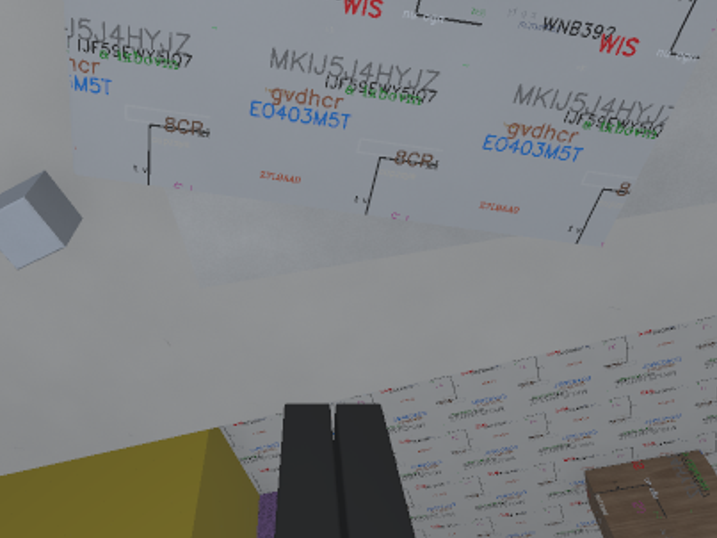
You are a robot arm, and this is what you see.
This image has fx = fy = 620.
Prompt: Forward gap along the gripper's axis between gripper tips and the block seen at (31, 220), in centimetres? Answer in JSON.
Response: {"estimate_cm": 8.2}

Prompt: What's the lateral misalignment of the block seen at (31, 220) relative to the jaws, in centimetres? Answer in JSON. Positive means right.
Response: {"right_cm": -9.1}

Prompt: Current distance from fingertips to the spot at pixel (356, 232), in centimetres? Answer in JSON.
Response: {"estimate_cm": 10.1}

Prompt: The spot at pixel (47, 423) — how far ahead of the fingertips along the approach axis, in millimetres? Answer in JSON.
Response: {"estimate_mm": 108}

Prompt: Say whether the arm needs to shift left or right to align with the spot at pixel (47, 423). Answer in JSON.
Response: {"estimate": "left"}

